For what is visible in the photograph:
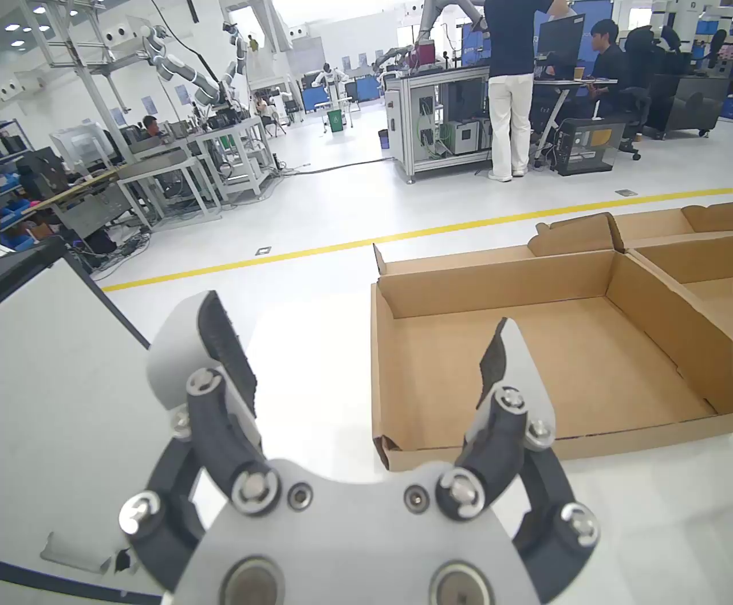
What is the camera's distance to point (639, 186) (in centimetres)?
211.3

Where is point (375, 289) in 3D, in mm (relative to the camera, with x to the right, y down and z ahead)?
(23, -21, 352)

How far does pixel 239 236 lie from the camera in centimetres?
262.3

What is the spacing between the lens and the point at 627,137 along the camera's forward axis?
2.693 metres

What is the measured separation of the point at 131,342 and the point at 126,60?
4.370m

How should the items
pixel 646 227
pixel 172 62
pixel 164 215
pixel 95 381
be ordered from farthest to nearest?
pixel 164 215
pixel 172 62
pixel 646 227
pixel 95 381

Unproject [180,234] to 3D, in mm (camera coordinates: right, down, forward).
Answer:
(-1966, -794, 2976)

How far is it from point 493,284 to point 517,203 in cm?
229.4

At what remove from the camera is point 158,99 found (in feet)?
12.658

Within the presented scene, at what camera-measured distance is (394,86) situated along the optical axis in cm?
255.2

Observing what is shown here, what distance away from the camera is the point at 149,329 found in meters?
1.785

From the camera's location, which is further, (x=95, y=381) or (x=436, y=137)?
(x=436, y=137)

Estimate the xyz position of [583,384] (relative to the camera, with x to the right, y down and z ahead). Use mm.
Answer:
(234, 81, 271)

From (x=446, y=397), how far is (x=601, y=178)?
3.156m

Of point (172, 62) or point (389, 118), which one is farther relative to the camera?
point (389, 118)

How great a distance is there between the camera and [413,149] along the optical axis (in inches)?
109.25

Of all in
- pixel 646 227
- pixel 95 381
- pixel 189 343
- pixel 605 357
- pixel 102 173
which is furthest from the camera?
pixel 102 173

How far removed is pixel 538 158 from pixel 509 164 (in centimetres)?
53.7

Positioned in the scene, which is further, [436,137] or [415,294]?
[436,137]

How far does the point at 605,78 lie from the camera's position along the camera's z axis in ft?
7.254

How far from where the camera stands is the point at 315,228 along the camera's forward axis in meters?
2.460

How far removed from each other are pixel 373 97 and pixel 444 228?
518.2 centimetres

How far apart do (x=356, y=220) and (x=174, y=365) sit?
2.480 metres
